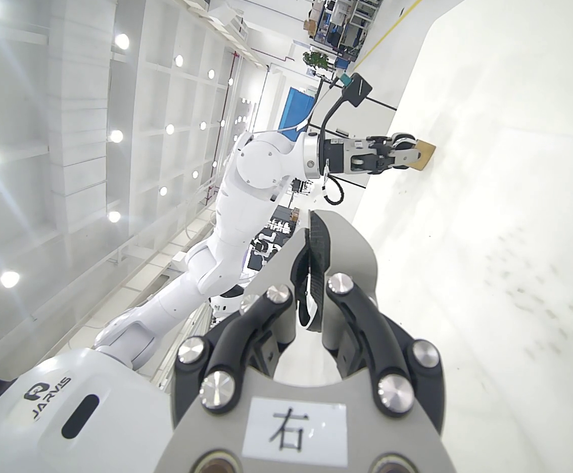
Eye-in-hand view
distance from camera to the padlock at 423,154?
0.37 meters.
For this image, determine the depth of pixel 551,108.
0.18 meters.
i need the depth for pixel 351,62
5.55 meters.
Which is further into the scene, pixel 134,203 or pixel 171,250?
Pixel 171,250.
